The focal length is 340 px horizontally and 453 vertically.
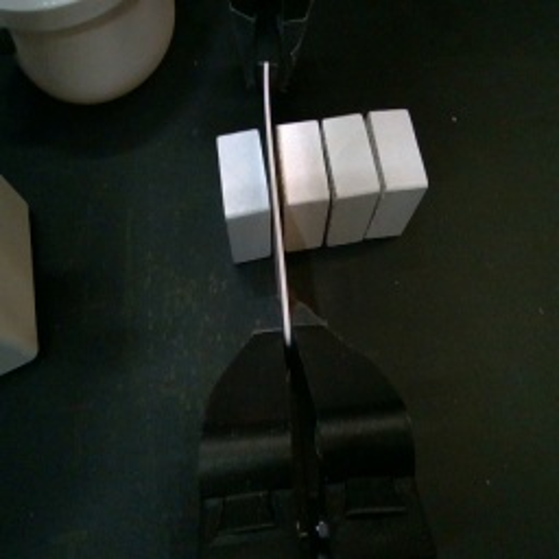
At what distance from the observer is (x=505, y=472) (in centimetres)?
14.0

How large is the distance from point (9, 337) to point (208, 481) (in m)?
0.110

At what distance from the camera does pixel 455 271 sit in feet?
0.535

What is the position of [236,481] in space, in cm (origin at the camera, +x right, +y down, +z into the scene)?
(-1.0, 3.3, 7.4)

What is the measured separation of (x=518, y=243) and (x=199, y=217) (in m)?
0.158

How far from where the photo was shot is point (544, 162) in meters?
0.180

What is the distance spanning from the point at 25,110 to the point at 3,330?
10.4 centimetres

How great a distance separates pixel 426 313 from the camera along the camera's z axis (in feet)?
0.520

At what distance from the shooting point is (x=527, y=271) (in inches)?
6.42

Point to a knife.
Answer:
(276, 208)

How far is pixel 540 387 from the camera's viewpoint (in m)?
0.148

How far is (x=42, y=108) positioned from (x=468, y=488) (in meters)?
0.252

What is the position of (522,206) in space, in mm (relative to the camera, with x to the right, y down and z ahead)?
(123, -29, 173)

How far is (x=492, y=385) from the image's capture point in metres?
0.149

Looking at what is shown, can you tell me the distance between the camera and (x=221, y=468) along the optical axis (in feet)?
0.245

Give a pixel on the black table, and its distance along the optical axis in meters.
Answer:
(437, 328), 0.156 meters
